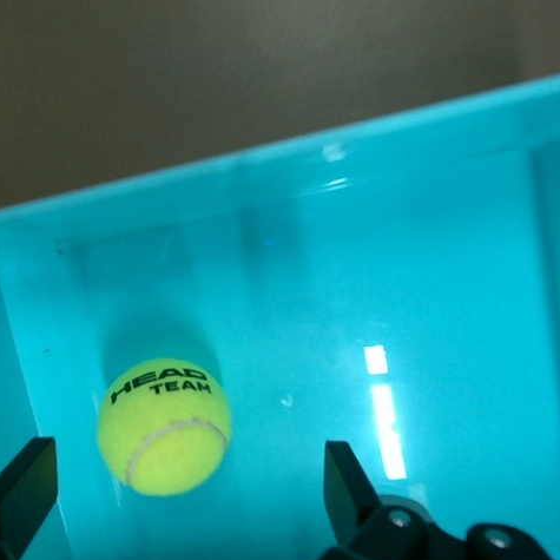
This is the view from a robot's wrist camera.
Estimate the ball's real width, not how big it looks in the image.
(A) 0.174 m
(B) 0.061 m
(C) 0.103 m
(B) 0.061 m

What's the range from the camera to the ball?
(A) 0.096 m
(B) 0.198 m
(B) 0.198 m

